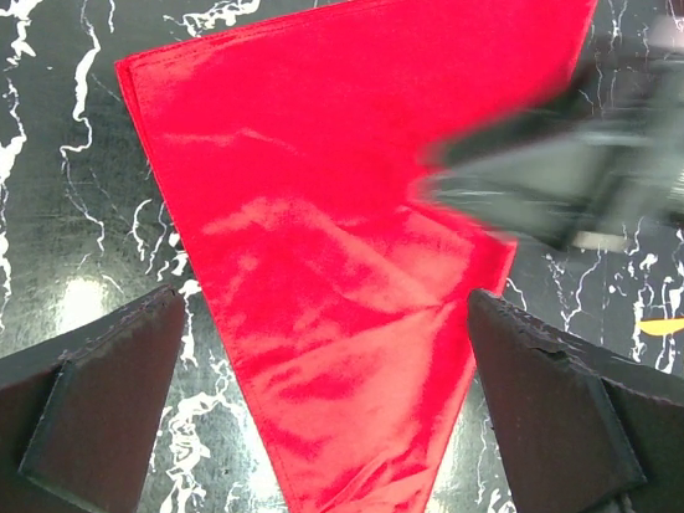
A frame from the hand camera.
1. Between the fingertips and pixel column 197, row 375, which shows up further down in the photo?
Pixel column 197, row 375 is further down in the photo.
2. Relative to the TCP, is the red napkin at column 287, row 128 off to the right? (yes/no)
No
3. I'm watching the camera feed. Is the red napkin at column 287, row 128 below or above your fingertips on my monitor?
The red napkin at column 287, row 128 appears above the fingertips in the shot.
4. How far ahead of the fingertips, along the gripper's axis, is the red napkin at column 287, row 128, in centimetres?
The red napkin at column 287, row 128 is 20.3 cm ahead.
